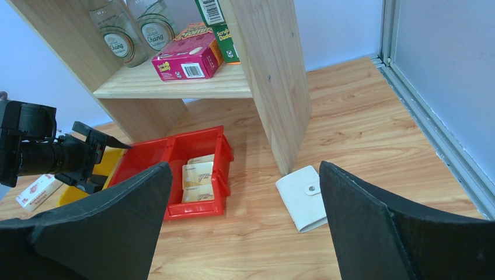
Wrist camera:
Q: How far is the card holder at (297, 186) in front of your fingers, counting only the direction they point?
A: Approximately 13.6 cm.
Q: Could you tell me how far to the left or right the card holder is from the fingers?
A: Right 9.8 cm.
